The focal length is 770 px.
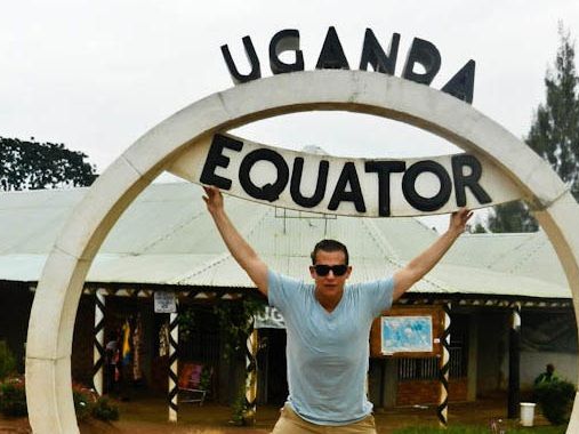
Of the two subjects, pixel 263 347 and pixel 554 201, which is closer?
pixel 554 201

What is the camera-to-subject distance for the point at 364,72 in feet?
19.1

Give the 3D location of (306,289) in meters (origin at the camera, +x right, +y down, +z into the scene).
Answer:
(0.10, 0.41, 4.34)

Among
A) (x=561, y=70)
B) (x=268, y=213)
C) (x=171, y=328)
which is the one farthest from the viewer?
(x=561, y=70)

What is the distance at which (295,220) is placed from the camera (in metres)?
17.4

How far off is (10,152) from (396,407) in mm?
56858

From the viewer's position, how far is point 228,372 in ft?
56.1

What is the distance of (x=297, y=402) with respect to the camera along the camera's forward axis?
430cm

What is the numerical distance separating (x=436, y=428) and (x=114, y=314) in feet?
29.1

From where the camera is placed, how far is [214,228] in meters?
18.4

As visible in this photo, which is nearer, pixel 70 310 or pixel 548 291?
pixel 70 310

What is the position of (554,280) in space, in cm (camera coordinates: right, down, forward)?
(708, 169, 2035)

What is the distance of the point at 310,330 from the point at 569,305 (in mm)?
15485

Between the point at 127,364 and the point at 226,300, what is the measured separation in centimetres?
415

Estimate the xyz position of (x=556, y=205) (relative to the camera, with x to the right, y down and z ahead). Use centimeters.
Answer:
(207, -9, 590)

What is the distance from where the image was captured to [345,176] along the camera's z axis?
588 cm

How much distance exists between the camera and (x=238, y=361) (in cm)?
1676

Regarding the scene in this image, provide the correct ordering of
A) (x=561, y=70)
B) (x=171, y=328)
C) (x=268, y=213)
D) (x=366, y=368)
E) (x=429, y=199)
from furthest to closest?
(x=561, y=70) → (x=268, y=213) → (x=171, y=328) → (x=429, y=199) → (x=366, y=368)

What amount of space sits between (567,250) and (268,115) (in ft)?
8.36

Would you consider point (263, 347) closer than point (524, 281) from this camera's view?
Yes

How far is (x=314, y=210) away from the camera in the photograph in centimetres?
588

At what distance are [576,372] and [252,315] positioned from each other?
9950mm

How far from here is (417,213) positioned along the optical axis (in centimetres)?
585
